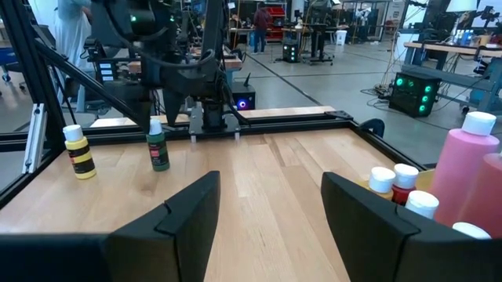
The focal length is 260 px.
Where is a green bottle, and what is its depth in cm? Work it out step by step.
Position in the image: (158, 147)
Endpoints: (151, 119), (162, 170)
Span in pixels = sqrt((162 - 151)^2 + (170 - 119)^2) = 52 px
True span: about 10.3 cm
Depth = focal length * true span / span in pixels = 260 * 10.3 / 52 = 51.5 cm
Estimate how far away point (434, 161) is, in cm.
215.1
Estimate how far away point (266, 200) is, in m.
0.419
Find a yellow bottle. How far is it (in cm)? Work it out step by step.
Position in the image: (77, 153)
Endpoints: (71, 125), (86, 177)
Span in pixels = sqrt((86 - 71)^2 + (177 - 125)^2) = 54 px
True span: about 10.0 cm
Depth = focal length * true span / span in pixels = 260 * 10.0 / 54 = 48.1 cm
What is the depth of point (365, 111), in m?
3.309
